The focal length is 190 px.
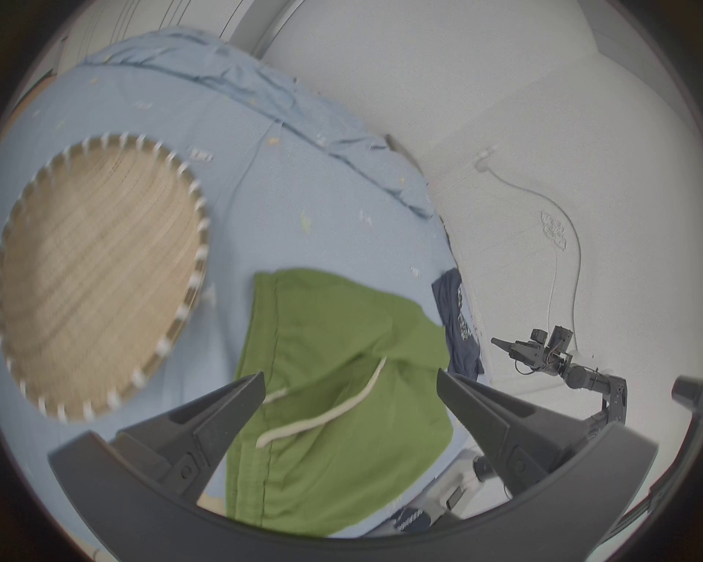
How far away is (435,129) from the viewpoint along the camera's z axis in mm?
1272

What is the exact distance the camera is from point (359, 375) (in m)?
0.26

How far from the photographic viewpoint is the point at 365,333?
260 mm

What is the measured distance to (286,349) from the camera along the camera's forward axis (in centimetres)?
19.9

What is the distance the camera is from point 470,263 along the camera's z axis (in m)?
0.95

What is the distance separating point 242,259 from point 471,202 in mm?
1258

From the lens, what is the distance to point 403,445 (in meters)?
0.27

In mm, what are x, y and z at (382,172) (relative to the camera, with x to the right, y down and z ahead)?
(118, -404, 641)

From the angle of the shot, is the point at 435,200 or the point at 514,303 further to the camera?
the point at 435,200

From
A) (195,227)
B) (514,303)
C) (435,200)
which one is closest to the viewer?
(195,227)

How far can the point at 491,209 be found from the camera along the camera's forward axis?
891 mm

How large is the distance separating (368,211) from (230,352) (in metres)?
0.47

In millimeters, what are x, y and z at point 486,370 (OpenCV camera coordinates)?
(652, 430, 738)

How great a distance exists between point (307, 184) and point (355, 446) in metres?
0.48

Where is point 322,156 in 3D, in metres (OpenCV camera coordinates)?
(-0.079, -0.351, 0.475)

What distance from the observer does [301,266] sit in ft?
0.97

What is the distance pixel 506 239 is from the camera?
31.62 inches

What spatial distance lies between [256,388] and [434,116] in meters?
1.91

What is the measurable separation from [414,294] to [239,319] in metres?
0.44

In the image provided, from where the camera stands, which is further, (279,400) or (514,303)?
(514,303)

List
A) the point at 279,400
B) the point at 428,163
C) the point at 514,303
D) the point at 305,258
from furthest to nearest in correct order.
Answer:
the point at 428,163 > the point at 514,303 > the point at 305,258 > the point at 279,400

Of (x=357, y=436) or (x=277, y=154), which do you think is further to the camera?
(x=277, y=154)

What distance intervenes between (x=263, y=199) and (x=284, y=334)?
22.8 cm
